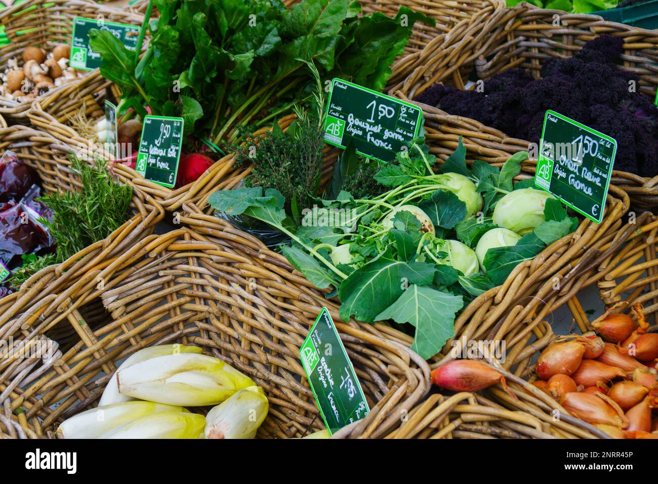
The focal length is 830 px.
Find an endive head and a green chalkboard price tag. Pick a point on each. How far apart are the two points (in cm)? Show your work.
Endive head: at (182, 380), depth ≈ 89.6 cm
Green chalkboard price tag: at (332, 374), depth ≈ 81.7 cm
Gap in the image plane ≈ 16.2 cm
Depth gap = 89.6 - 81.7 = 7.9 cm
Straight-line distance = sqrt(gap in the image plane^2 + depth gap^2) = sqrt(16.2^2 + 7.9^2) = 18.0 cm
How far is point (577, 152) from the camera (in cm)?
92.8
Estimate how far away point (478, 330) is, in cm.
80.5
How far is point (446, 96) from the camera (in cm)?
114.7
